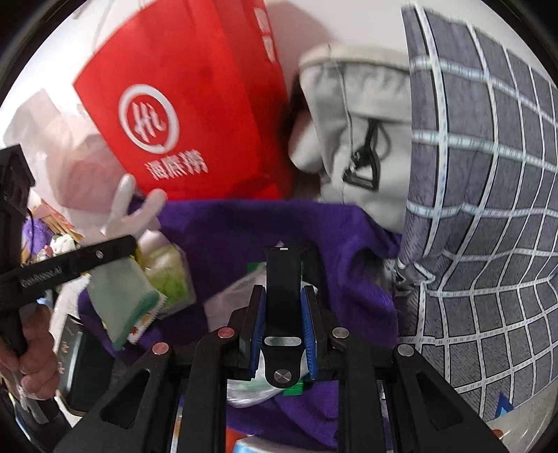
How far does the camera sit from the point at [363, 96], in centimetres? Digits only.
12.9
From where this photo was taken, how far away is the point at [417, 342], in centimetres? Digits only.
11.3
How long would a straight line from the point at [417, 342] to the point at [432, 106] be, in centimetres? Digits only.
14.5
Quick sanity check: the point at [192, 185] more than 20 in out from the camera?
no
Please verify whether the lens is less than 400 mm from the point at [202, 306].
yes
